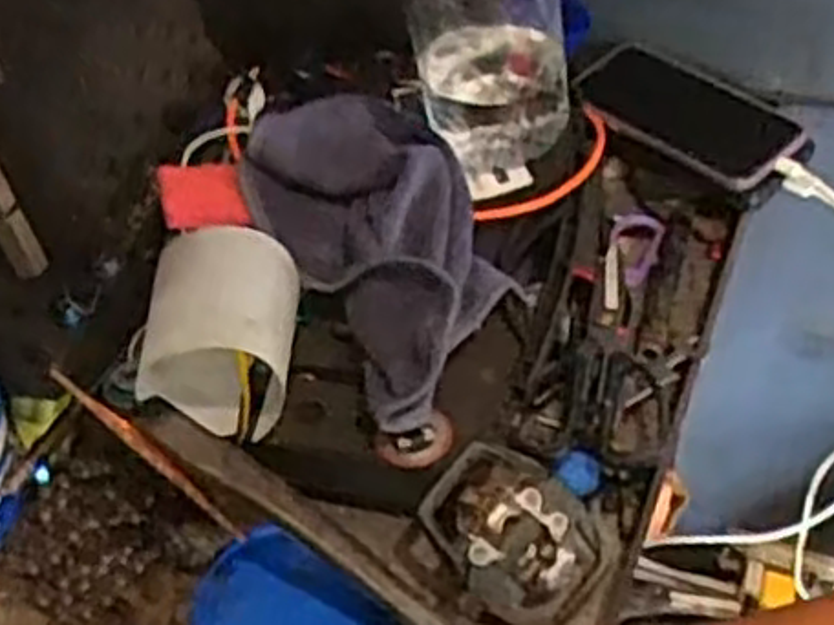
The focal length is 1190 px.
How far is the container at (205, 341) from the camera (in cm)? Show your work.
Endpoints: (246, 227), (216, 436)
Actual size ≈ 11.9 cm
Apparent size = √((246 − 216)² + (436 − 227)²) = 211 px
Distance from the camera = focal length × actual size / apparent size = 1190 × 11.9 / 211 = 67.1 cm
